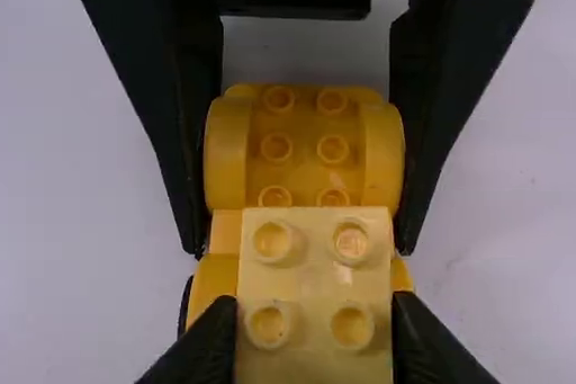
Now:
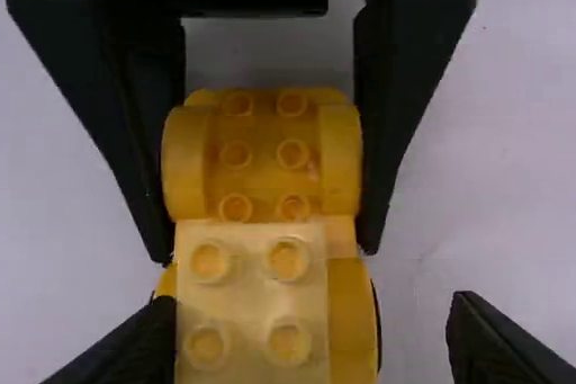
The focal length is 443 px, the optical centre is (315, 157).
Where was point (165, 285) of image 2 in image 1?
[203, 271]
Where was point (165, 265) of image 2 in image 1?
[198, 257]
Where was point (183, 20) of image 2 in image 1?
[223, 18]
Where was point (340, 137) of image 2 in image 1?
[384, 134]
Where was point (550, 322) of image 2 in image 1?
out of view
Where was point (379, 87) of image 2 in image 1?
[430, 84]
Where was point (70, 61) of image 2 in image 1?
[130, 38]
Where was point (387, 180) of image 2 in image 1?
[427, 180]
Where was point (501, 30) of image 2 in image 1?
[530, 49]
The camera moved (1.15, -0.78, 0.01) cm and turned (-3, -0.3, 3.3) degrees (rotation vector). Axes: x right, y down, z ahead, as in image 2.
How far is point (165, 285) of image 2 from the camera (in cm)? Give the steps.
Same point in image 1: (203, 271)
Lens distortion: small
With the camera's turn undone = (203, 271) rotated by (3, 0.3, -3.3) degrees = (213, 253)
Shift in x = 213 - 165 = 48 px
Pixels from centre = 213 - 315 = -102 px
Depth = (focal length * move right - pixels from centre * move ahead) / shift = (443 * 1.15 - (-102) * 0.01) / 48 = (509.45 - (-1.02)) / 48 = 510.47 / 48 = 10.6 cm
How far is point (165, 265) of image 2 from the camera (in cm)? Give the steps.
Same point in image 1: (198, 257)
Lens distortion: small
With the camera's turn undone = (198, 257) rotated by (3, 0.3, -3.3) degrees = (207, 239)
Shift in x = 207 - 165 = 42 px
Pixels from centre = 207 - 315 = -108 px
Depth = (focal length * move right - pixels from centre * move ahead) / shift = (443 * 1.15 - (-108) * 0.01) / 42 = (509.45 - (-1.08)) / 42 = 510.53 / 42 = 12.2 cm
